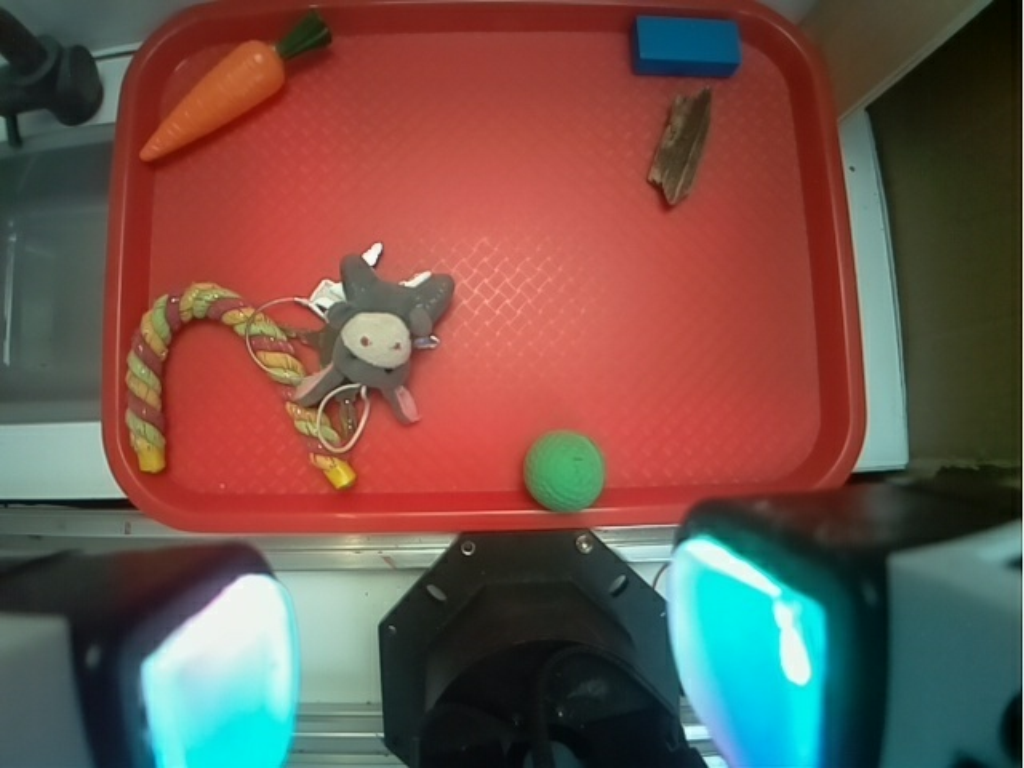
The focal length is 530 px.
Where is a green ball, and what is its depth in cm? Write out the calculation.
Location: (564, 468)
Endpoints: (524, 471), (605, 471)
Apparent span = 605 - 524 = 81 px
Physical span ≈ 4.0 cm
Distance = focal length * physical span / apparent span = 530 * 4.0 / 81 = 26.2 cm
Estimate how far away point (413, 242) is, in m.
0.293
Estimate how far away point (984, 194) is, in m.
0.240
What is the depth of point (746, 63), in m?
0.305
